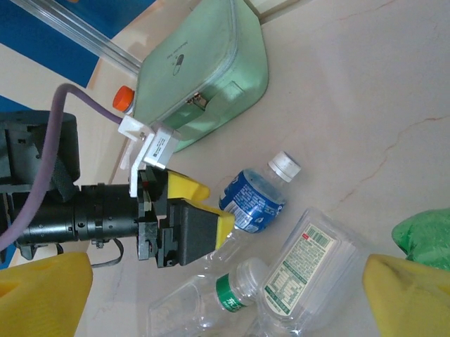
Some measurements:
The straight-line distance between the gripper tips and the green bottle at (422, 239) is 15.3 cm.
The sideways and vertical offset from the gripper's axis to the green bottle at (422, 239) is 12.7 cm to the right and 4.9 cm down.
